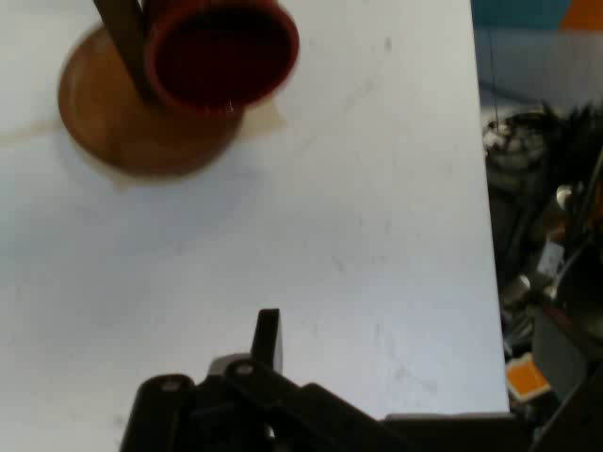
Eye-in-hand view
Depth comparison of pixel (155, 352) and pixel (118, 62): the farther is pixel (118, 62).
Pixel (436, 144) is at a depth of four hundred thirty-two millimetres.
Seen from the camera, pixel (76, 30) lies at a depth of four hundred eighty-nine millimetres.
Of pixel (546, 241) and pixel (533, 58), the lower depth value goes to pixel (546, 241).
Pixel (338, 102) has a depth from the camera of four hundred fifty millimetres.
